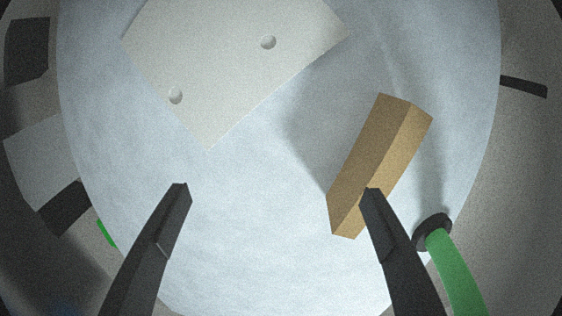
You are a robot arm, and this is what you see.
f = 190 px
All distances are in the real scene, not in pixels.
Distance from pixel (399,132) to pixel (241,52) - 174mm
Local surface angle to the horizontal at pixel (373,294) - 0°
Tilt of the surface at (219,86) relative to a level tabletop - 0°
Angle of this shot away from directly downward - 25°
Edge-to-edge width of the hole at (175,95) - 23mm
